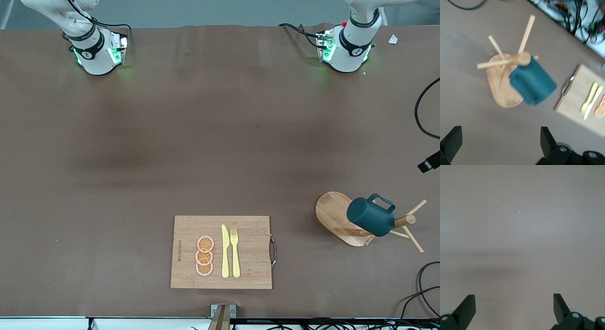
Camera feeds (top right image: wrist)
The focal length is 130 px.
Prompt: Which way is the cup seen at (532,82) from the gripper, left or right? Tell me briefly.
Response: The cup seen at (532,82) lies to the gripper's right.

Prompt: What's the remaining forward stroke to the tree seen at (501,93) (cm)? Answer in a sentence.
Response: Looking down the gripper's axis, the fingertips are behind the tree seen at (501,93) by 37.0 cm.

Prompt: Is the closest approach of the TCP's axis to the tree seen at (501,93) within 1 cm?
Response: No

Prompt: What's the image-vertical offset of the cup seen at (532,82) from the gripper's line in the wrist camera (cm)? Answer in a sentence.
Response: In the tool frame, the cup seen at (532,82)'s up/down displacement from the approach line is 5.3 cm up.

